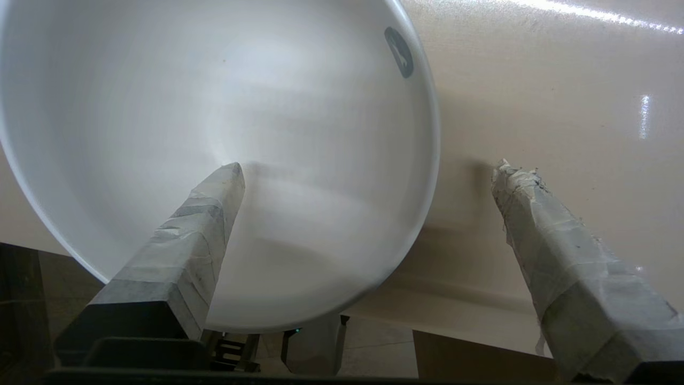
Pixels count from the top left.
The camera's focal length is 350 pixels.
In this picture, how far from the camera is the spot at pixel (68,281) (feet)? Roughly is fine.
5 ft.
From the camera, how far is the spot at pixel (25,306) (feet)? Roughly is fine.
5 ft.
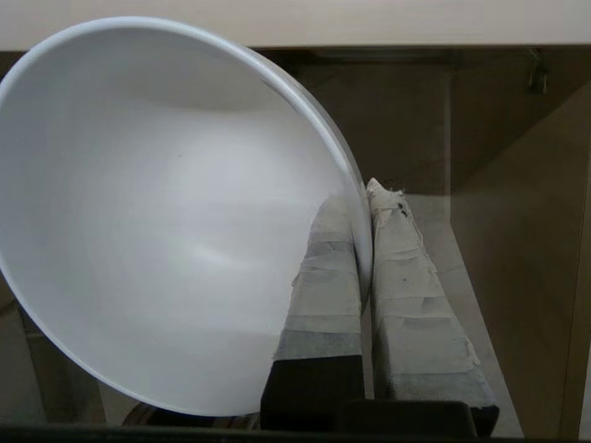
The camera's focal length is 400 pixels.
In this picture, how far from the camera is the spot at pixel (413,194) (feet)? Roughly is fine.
4 ft.
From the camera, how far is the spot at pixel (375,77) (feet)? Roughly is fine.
4 ft.
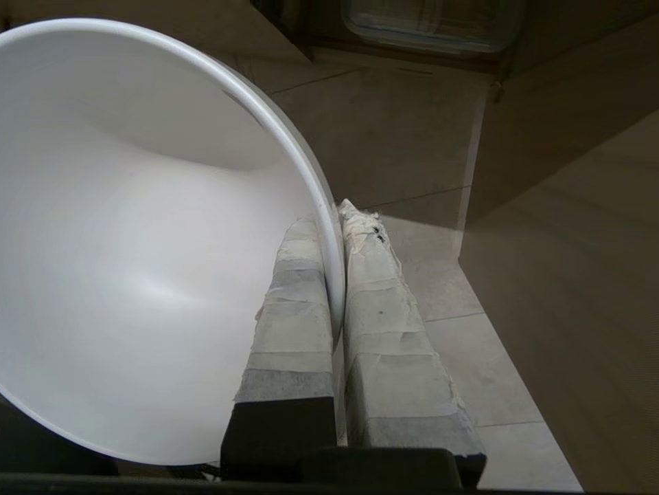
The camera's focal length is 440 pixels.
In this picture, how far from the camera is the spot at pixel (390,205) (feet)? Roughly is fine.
4 ft.
